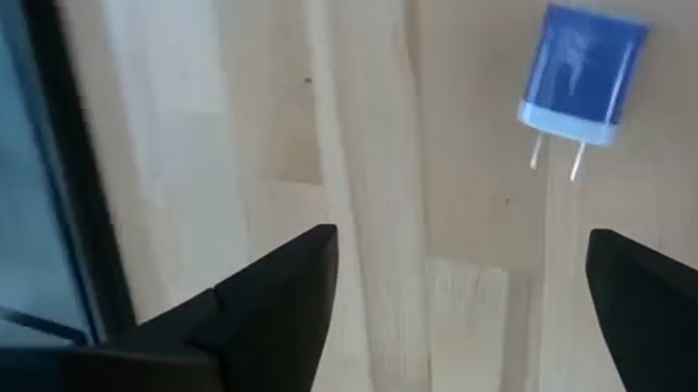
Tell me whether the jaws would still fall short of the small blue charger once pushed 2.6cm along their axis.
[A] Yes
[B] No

A

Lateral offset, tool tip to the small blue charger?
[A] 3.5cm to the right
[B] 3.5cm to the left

A

